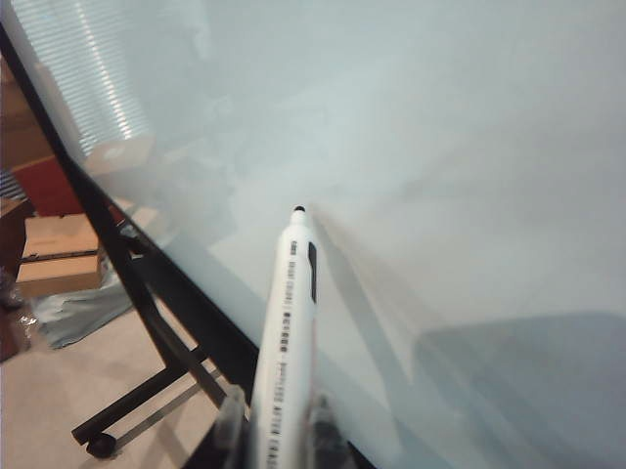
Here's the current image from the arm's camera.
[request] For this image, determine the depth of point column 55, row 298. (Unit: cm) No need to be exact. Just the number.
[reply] 166
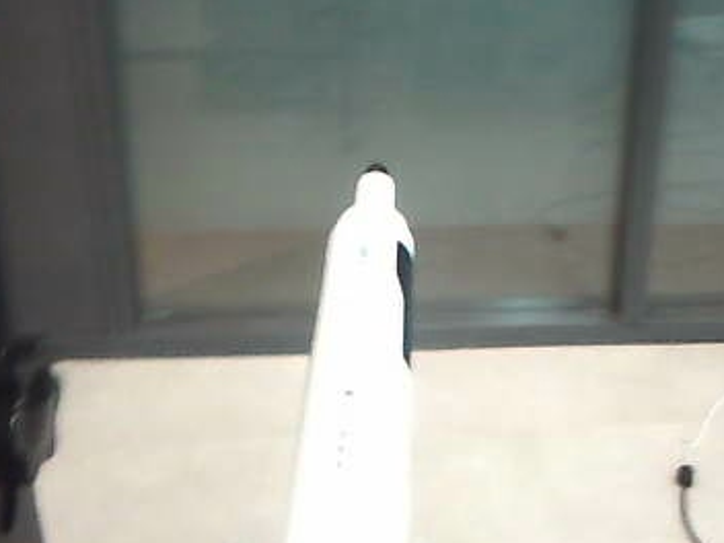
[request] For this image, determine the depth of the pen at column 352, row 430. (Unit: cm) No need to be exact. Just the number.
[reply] 11
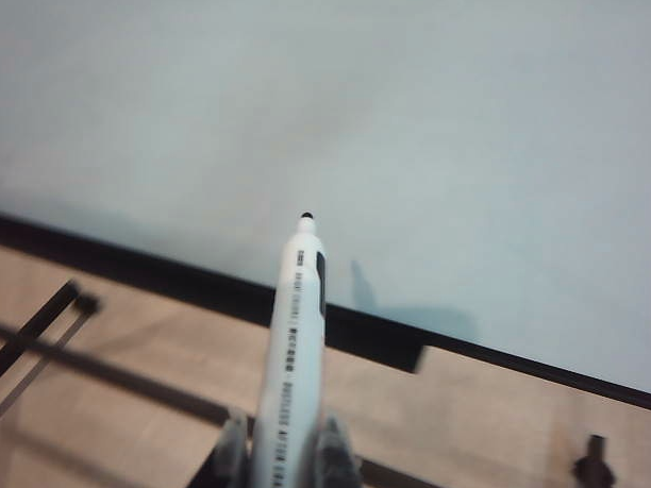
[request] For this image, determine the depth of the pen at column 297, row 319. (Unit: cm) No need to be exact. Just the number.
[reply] 12
